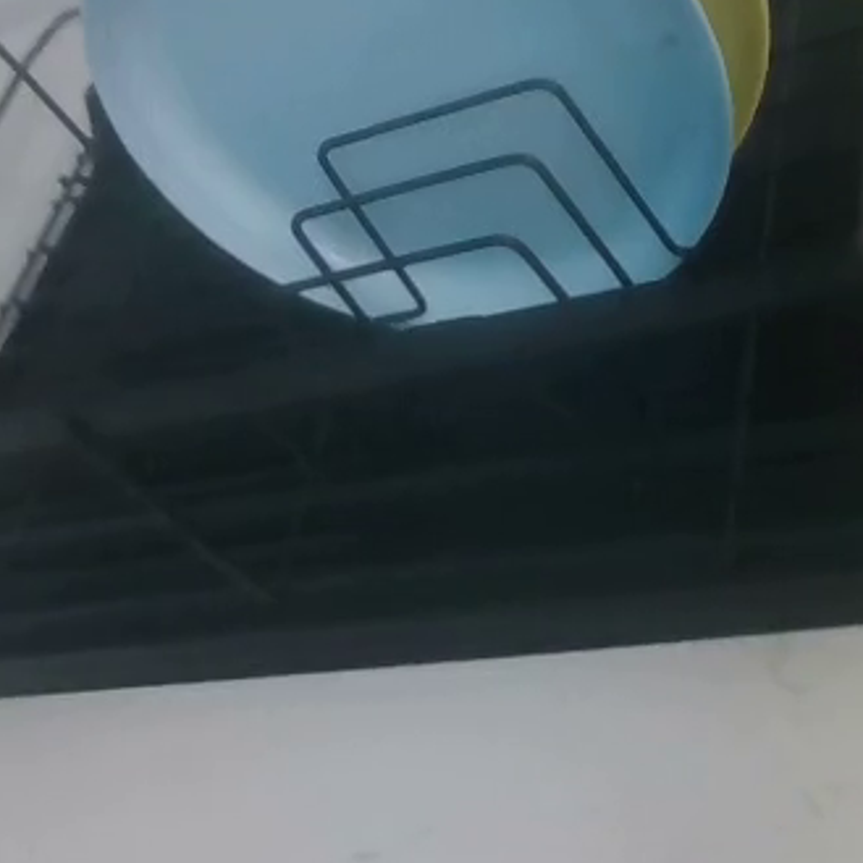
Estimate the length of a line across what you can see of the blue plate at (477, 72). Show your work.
True size: about 18.5 cm
Opposite edges: (93, 72), (722, 72)
Size in pixels = 722 - 93 = 629 px
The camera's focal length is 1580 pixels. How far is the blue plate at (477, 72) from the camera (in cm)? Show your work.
Depth = focal length * true size / size in pixels = 1580 * 18.5 / 629 = 46.5 cm
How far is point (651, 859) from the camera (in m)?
0.401
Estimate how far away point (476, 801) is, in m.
0.437
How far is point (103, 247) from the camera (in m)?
0.662
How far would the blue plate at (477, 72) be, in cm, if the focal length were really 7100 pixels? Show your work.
Depth = focal length * true size / size in pixels = 7100 * 18.5 / 629 = 208.8 cm
